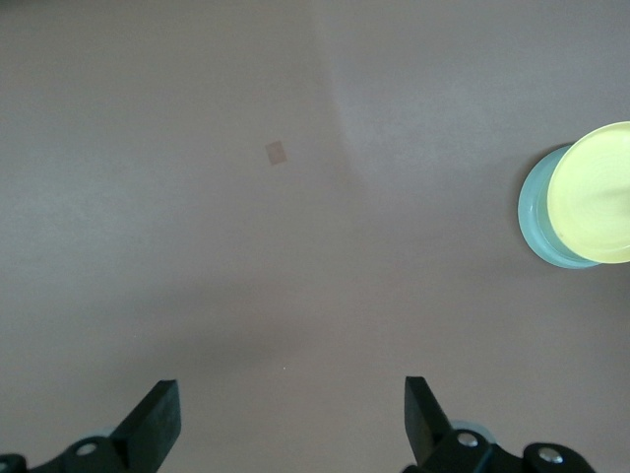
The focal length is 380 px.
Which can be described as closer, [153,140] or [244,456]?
[153,140]

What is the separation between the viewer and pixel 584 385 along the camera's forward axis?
579 millimetres

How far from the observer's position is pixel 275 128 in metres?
0.54

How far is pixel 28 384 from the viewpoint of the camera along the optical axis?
0.57 m

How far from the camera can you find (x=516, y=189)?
0.55 m

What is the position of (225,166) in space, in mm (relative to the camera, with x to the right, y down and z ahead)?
(-131, -106, 543)

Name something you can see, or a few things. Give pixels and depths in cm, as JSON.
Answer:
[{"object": "yellow plate", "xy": [598, 192], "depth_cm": 47.3}]

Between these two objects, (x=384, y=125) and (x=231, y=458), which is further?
(x=231, y=458)

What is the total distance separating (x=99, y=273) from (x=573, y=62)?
744 mm

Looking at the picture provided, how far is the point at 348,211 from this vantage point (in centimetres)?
55.1

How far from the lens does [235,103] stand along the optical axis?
1.756ft

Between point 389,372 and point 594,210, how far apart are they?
0.35 m

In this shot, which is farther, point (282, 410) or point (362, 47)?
point (282, 410)

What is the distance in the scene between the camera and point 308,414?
1.906 ft

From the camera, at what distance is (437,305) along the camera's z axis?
566 millimetres

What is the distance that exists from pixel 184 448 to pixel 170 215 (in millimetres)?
360

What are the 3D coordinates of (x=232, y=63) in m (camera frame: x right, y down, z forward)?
(-0.119, -0.247, 0.530)

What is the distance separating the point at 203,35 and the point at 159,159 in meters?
0.18
